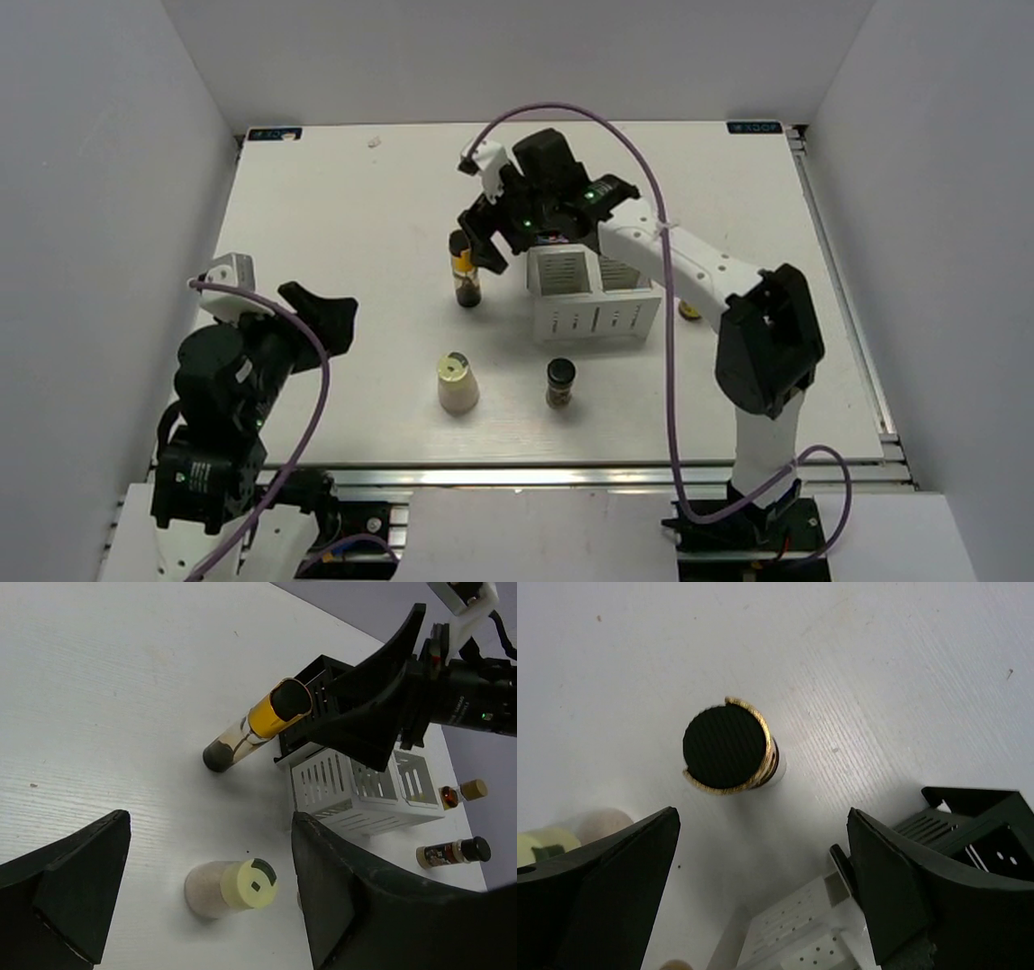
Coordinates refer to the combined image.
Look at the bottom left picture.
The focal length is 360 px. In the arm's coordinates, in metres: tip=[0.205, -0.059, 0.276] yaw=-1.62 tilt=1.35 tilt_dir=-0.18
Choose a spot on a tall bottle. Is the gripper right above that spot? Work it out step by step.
Tall bottle: pixel (256, 729)
Going straight down, the gripper lands at: (84, 888)
Offset right in the image ≈ 0.130 m
Offset up in the image ≈ 0.165 m
Image right, in the arm's axes = (cos(yaw), sin(yaw)) = (cos(-1.62), sin(-1.62)) = (-0.049, -0.999)
Image up, in the arm's axes = (-sin(yaw), cos(yaw)) = (0.999, -0.049)
Move = offset right × image right + offset up × image up = 0.130 × (-0.049, -0.999) + 0.165 × (0.999, -0.049) = (0.158, -0.138) m
Target = tip + move = (0.205, -0.059) + (0.158, -0.138) = (0.363, -0.197) m
Length of the move = √(0.158² + (-0.138)²) = 0.210 m
Lined up (within 0.02 m)? 0.210 ≥ 0.02, so no
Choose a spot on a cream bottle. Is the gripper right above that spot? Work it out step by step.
Cream bottle: pixel (233, 886)
Going straight down, the gripper lands at: (84, 888)
Offset right in the image ≈ 0.115 m
Offset up in the image ≈ 0.000 m
Image right, in the arm's axes = (cos(yaw), sin(yaw)) = (cos(-1.62), sin(-1.62)) = (-0.049, -0.999)
Image up, in the arm's axes = (-sin(yaw), cos(yaw)) = (0.999, -0.049)
Move = offset right × image right + offset up × image up = 0.115 × (-0.049, -0.999) + 0.000 × (0.999, -0.049) = (-0.006, -0.115) m
Target = tip + move = (0.205, -0.059) + (-0.006, -0.115) = (0.199, -0.174) m
Length of the move = √((-0.006)² + (-0.115)²) = 0.115 m
Lined up (within 0.02 m)? 0.115 ≥ 0.02, so no
